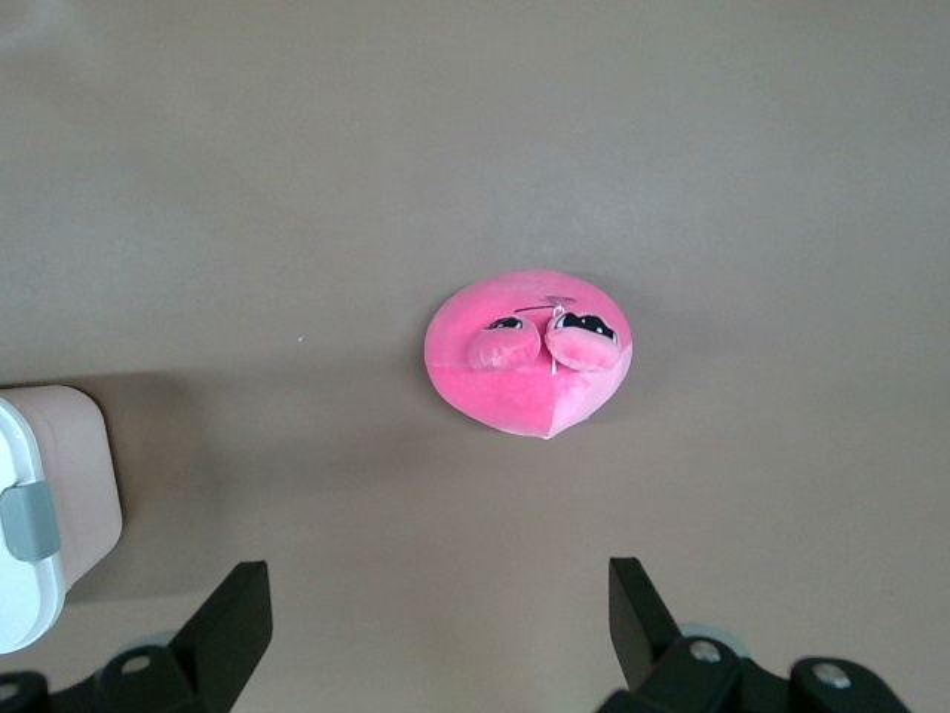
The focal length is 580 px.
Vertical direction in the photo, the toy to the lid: down.
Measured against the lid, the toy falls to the right in the image.
